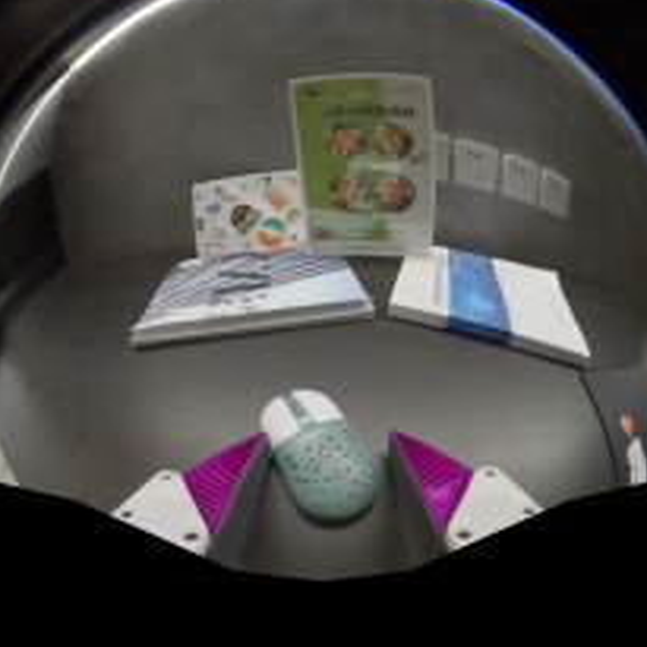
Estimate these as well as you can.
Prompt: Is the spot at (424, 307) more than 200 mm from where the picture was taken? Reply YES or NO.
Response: YES

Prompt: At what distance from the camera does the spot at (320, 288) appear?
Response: The estimated depth of the spot at (320, 288) from the camera is 357 mm.

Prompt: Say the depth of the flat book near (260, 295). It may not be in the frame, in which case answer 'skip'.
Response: In camera coordinates, the flat book near (260, 295) has a depth of 349 mm.

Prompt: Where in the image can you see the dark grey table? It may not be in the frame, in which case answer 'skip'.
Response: (96, 405)

